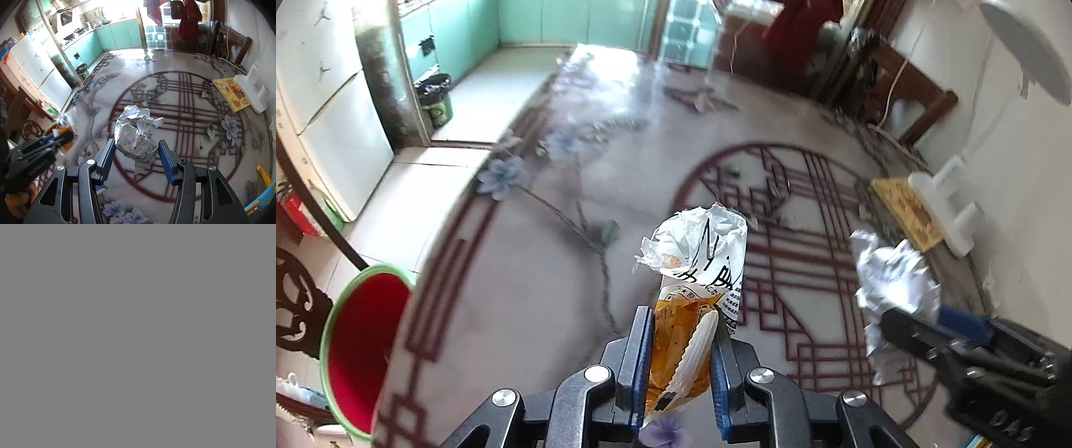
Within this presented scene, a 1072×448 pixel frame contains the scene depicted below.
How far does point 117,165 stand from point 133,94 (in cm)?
22.6

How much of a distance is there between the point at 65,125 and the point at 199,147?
29.1 cm

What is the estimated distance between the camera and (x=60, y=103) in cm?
149.4

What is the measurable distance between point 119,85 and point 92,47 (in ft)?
7.991

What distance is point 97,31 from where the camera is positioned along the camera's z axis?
1.952m

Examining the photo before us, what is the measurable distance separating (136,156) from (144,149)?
0.039 ft

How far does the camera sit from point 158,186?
0.191 metres

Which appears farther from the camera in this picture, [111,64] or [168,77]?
[111,64]

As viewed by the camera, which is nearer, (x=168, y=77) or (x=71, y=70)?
(x=168, y=77)

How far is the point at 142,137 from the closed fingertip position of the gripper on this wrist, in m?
0.024

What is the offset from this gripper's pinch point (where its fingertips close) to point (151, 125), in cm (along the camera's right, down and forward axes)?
(1.8, -2.1, 0.1)

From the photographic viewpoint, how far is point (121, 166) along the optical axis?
0.231 metres

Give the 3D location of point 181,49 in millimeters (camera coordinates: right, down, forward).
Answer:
(449, -634, 834)

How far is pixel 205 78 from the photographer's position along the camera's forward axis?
33.3cm

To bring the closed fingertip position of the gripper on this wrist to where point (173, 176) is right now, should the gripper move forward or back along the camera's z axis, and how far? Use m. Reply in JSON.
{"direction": "back", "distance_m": 0.065}

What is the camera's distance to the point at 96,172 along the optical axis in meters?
0.068

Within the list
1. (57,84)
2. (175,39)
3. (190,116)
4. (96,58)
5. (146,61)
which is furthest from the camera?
(96,58)

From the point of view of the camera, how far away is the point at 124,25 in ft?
5.851

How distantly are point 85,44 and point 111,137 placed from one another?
2.450 meters

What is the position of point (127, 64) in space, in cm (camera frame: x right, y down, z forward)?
(-4.0, -22.9, 46.1)

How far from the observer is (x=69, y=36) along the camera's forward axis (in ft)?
5.002

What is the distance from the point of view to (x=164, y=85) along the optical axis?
346 mm

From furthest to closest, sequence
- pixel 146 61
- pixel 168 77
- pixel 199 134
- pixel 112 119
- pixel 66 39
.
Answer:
pixel 66 39 → pixel 146 61 → pixel 168 77 → pixel 112 119 → pixel 199 134

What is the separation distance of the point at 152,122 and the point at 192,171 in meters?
0.080

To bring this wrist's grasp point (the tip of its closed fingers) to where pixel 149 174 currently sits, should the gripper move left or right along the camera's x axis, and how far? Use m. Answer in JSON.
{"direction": "right", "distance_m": 0.030}

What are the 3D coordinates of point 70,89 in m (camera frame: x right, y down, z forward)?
(-1.237, -0.449, 1.712)

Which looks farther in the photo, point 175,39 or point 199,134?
point 175,39
